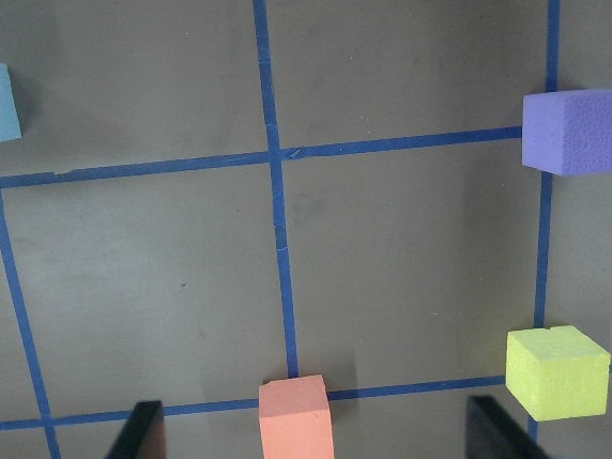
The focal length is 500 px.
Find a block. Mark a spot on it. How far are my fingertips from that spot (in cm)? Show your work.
Where the fingertips would meet: pixel (311, 409), depth ≈ 16.0 cm
Block: pixel (295, 423), depth ≈ 42.5 cm
Ahead = object depth - fingertip depth = 42.5 - 16.0 = 26.5 cm
Right of the fingertips ≈ 0.6 cm
Down from the fingertips ≈ 10.7 cm
Total distance = √(ahead² + right² + down²) = √(26.5² + 0.6² + 10.7²) = 28.6 cm
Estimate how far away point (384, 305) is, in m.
0.46
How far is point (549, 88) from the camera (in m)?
0.42
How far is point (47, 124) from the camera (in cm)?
41.7
